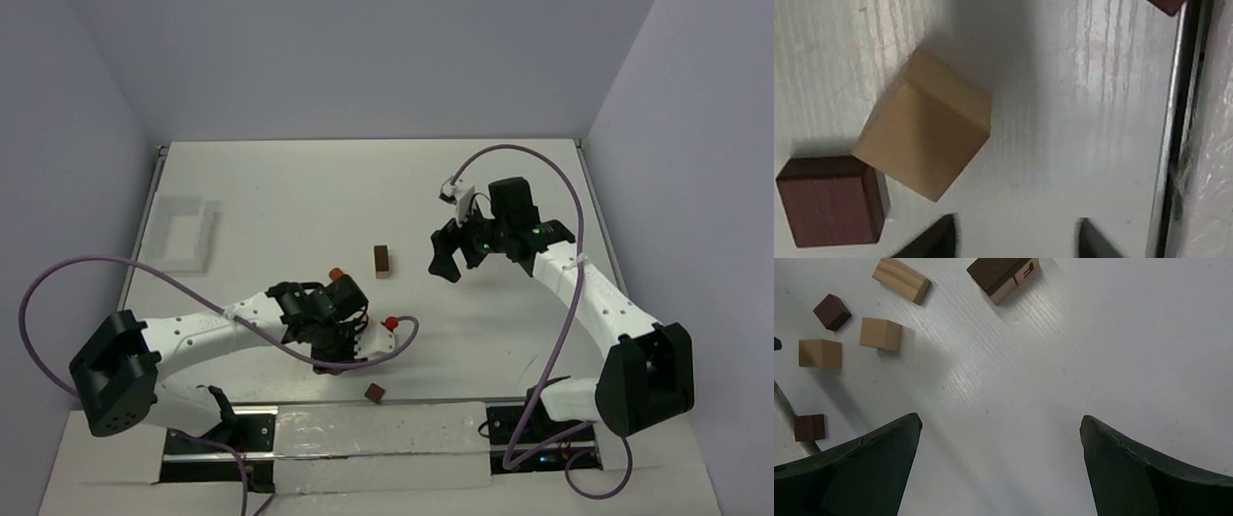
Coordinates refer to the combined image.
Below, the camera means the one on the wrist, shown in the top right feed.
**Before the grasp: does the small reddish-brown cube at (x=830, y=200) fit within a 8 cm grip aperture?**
yes

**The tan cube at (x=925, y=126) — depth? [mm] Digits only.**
152

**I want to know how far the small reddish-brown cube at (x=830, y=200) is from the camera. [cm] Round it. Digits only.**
18

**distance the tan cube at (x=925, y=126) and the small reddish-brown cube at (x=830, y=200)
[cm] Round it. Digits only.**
5

